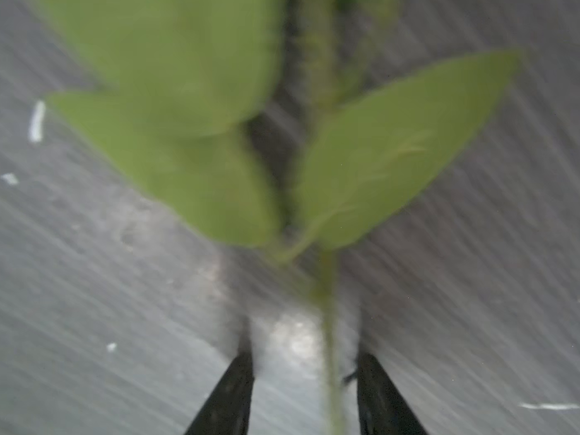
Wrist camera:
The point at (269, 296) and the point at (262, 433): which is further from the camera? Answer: the point at (262, 433)
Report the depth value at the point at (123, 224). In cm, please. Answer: 8.2cm
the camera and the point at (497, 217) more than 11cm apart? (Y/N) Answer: N
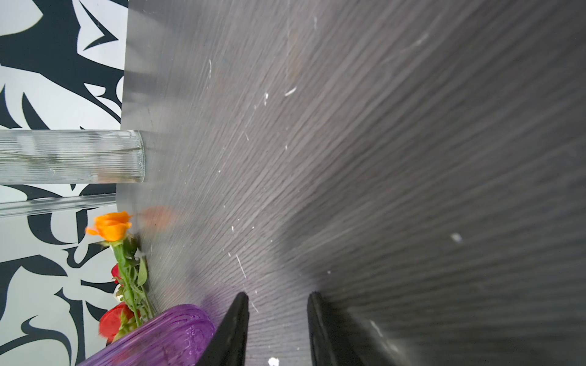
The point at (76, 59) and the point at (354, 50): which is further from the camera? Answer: the point at (76, 59)
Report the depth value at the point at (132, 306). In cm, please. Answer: 37.4cm
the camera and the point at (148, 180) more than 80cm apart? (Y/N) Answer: N
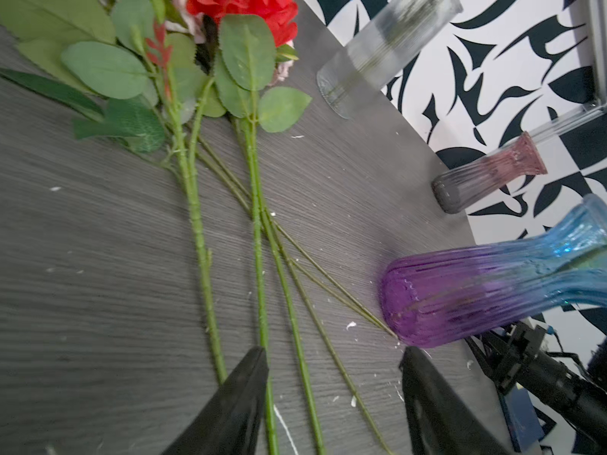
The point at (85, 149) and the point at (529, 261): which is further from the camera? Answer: the point at (529, 261)
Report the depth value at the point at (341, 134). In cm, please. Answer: 39.5cm
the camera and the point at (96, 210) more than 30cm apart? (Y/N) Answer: N
